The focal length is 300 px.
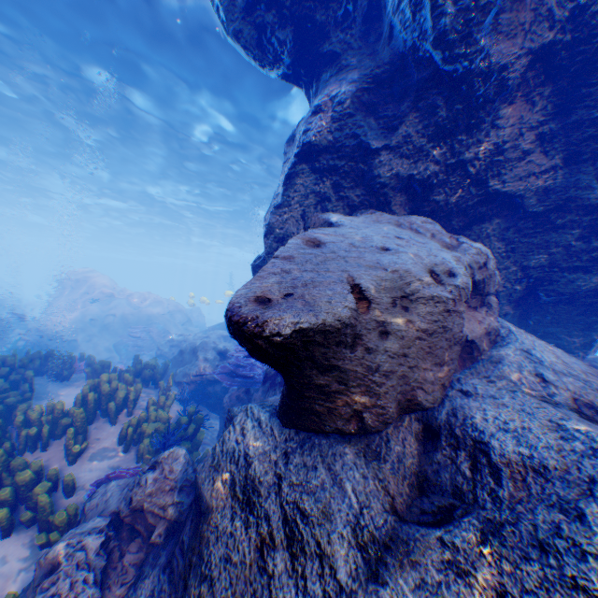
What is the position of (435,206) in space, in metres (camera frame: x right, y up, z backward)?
(2.02, 1.36, -4.41)

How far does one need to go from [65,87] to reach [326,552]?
18.7m

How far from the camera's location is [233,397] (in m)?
7.21

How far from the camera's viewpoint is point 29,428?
16.8 ft

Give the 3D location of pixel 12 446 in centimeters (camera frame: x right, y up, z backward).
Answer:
(-457, -235, -477)

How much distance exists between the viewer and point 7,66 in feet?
39.9

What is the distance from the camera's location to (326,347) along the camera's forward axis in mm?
2004

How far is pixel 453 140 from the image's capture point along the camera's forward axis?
13.0 ft

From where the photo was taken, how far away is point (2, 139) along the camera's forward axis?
1841 cm

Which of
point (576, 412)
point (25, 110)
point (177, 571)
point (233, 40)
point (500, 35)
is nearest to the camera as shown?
point (576, 412)

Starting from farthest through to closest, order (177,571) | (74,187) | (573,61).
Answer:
(74,187) → (573,61) → (177,571)

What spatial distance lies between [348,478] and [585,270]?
5.01 m

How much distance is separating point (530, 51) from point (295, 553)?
17.5ft

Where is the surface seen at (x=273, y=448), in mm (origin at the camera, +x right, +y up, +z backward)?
(-199, -1160, -2312)

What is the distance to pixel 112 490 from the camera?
4.04 m

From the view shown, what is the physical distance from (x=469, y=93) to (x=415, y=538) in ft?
14.9

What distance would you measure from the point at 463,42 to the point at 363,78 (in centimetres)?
151

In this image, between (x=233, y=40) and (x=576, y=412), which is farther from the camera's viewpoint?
(x=233, y=40)

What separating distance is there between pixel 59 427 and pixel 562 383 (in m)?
7.56

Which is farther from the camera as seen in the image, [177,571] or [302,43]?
[302,43]

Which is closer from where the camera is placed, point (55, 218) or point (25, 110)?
point (25, 110)

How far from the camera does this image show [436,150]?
4023 mm

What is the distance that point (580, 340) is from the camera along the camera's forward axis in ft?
17.5
